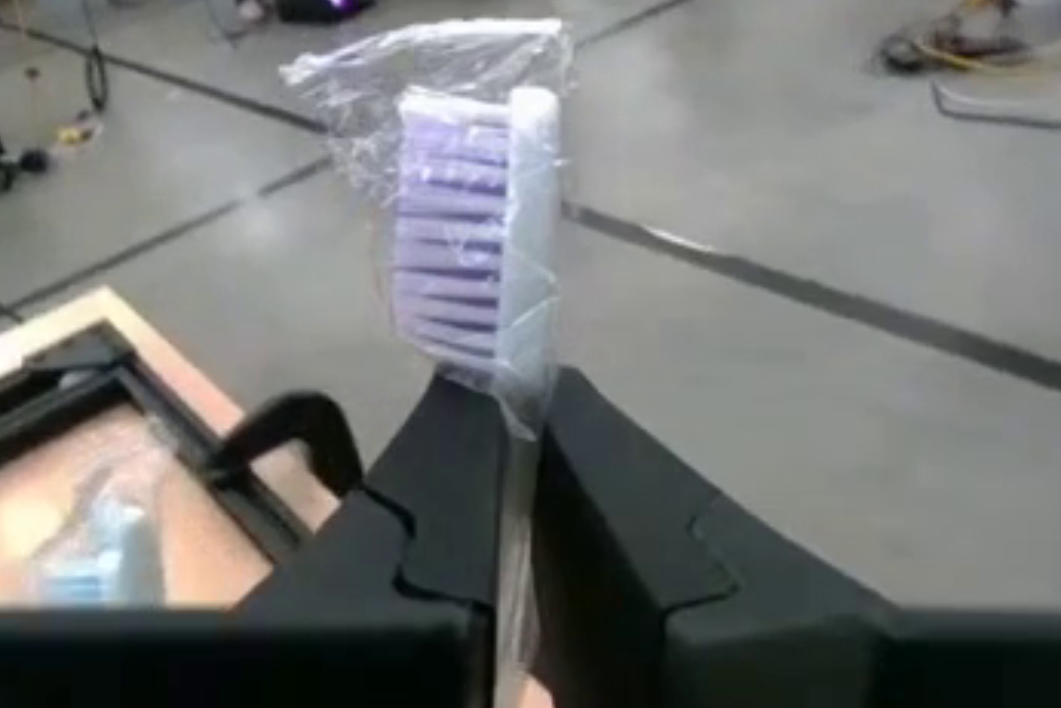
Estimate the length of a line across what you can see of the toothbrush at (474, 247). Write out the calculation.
Actual size ≈ 2.7 cm
Edge pixels: (469, 380), (480, 101)
Size in pixels = √((480 - 469)² + (380 - 101)²) = 279 px
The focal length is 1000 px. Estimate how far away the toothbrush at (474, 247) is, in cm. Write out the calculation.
Distance = focal length · actual size / size in pixels = 1000 · 2.7 / 279 = 9.7 cm
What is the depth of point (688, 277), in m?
2.26
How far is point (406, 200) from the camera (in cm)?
9.8
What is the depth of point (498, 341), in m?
0.10
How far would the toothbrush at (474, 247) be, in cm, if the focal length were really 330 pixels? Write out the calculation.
Distance = focal length · actual size / size in pixels = 330 · 2.7 / 279 = 3.2 cm
